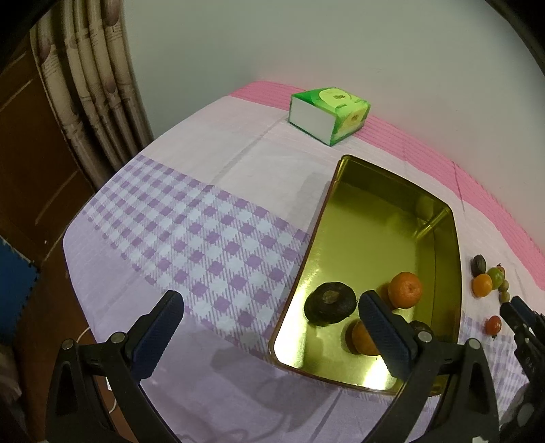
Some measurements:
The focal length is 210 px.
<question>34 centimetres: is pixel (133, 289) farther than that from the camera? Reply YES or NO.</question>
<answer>NO</answer>
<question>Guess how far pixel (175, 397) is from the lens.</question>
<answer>Somewhere near 12.9 centimetres.</answer>
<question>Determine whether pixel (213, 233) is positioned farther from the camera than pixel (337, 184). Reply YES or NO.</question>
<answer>NO</answer>
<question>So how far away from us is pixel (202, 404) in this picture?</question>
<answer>Roughly 12.9 centimetres from the viewpoint.</answer>
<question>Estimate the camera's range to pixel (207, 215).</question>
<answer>Its depth is about 22.8 centimetres.</answer>
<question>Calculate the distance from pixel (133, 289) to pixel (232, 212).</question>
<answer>That's roughly 13.9 centimetres.</answer>
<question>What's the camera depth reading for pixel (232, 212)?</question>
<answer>Around 23.2 centimetres.</answer>
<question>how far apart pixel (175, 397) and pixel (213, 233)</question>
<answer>approx 17.1 centimetres</answer>
